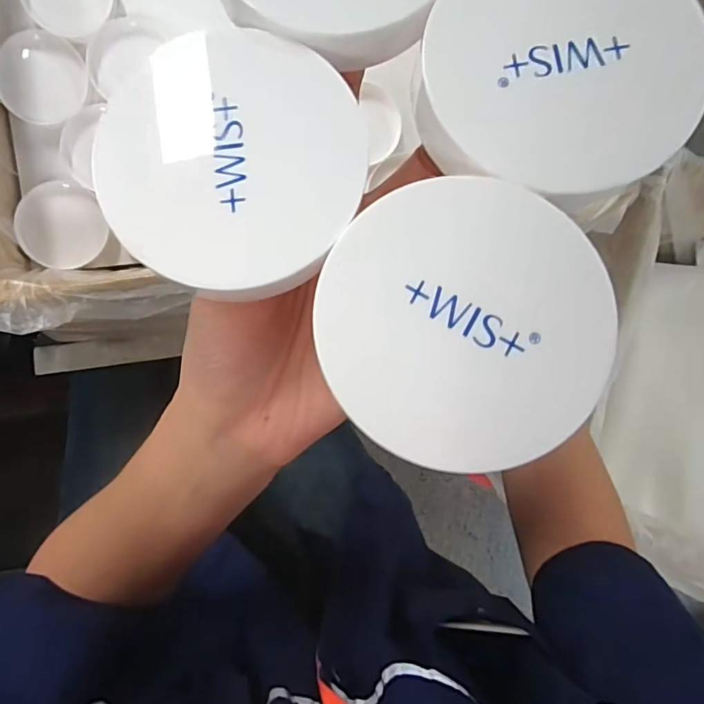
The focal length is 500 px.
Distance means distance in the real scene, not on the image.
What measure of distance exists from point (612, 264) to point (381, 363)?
0.723 meters

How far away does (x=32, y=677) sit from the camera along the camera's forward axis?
0.641 ft

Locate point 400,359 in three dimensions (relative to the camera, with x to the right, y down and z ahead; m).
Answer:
(0.012, 0.002, 0.134)

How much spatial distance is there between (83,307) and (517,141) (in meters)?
0.327

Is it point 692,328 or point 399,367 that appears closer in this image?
point 399,367

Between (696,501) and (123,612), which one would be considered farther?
(696,501)

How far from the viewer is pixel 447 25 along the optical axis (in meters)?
0.139

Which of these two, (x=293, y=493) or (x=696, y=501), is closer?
(x=293, y=493)

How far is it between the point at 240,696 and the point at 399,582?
150 millimetres

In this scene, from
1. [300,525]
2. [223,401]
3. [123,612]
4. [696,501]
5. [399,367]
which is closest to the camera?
[399,367]

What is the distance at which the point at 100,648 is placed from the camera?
0.769ft

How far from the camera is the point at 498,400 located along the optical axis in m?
0.134

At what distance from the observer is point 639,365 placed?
0.959 m

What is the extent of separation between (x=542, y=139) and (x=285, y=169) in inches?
2.78

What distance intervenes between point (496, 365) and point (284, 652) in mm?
241

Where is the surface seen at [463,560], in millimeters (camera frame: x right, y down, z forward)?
(235, 451, 1156)

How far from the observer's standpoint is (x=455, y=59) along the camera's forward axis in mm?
139

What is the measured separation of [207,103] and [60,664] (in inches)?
9.15

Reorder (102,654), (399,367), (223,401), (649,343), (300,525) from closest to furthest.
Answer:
1. (399,367)
2. (223,401)
3. (102,654)
4. (300,525)
5. (649,343)

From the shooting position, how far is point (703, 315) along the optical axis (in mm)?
902

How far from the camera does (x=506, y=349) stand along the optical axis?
0.134 m

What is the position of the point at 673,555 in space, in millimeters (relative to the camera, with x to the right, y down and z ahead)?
(397, 251, 691)

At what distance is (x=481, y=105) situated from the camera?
0.138 m
